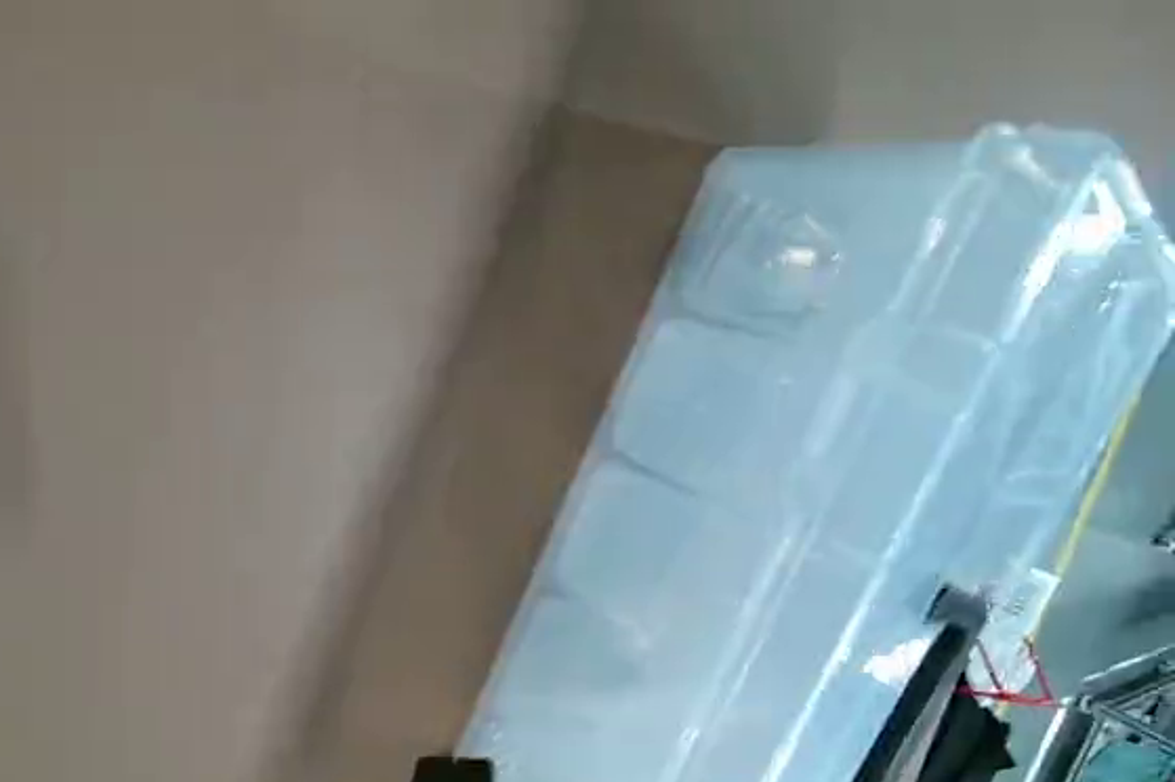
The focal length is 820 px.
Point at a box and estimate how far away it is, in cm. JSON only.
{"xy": [839, 570], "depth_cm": 22.4}
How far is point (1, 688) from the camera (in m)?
0.227
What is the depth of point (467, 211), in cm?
24.4
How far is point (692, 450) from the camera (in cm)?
26.0
